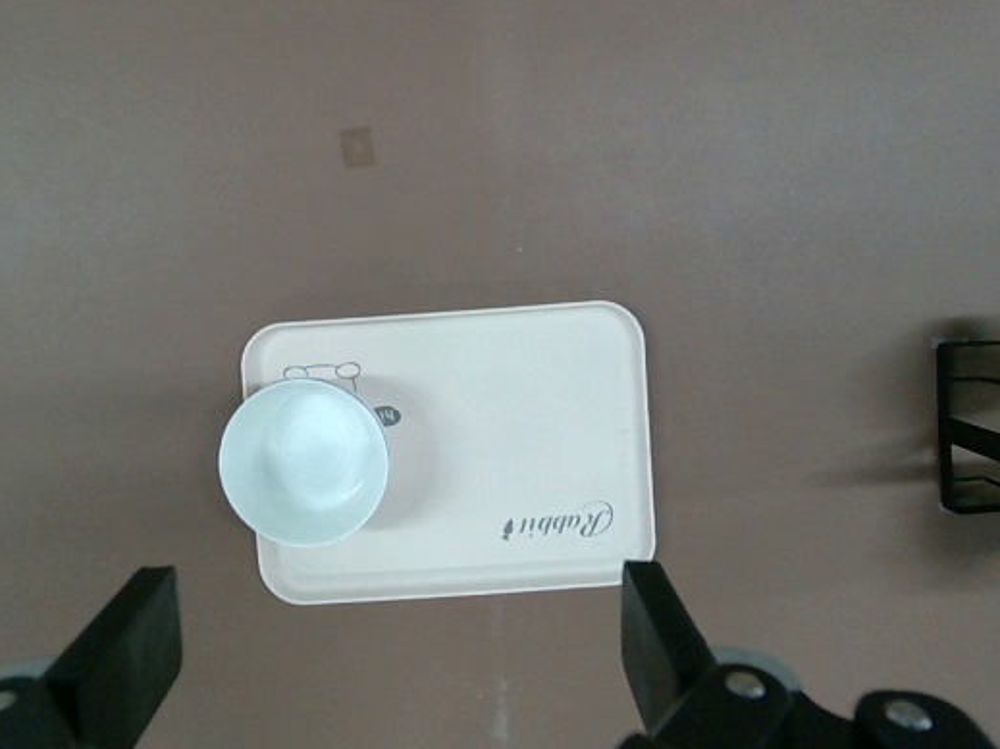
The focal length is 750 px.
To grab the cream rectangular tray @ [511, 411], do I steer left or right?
right
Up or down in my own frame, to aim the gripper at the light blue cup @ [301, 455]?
down
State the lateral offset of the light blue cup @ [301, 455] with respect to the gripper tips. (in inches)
left 4.1in
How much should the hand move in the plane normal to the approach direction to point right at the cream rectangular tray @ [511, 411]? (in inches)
right 2.2in, down 2.5in
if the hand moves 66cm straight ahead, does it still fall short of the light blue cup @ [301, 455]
no
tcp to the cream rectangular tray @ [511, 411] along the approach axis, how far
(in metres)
0.406m
